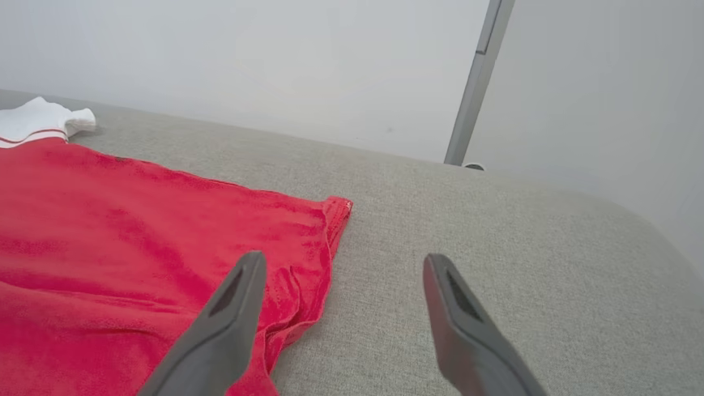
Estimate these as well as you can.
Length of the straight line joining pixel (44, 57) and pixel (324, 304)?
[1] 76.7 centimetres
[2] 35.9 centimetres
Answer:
1
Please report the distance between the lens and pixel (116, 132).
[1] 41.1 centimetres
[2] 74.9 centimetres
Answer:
1
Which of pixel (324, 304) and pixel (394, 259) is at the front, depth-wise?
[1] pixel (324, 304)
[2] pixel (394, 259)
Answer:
1
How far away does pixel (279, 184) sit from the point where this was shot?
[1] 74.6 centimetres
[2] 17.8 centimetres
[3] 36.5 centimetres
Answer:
3
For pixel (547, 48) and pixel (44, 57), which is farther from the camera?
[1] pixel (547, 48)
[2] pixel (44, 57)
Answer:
2
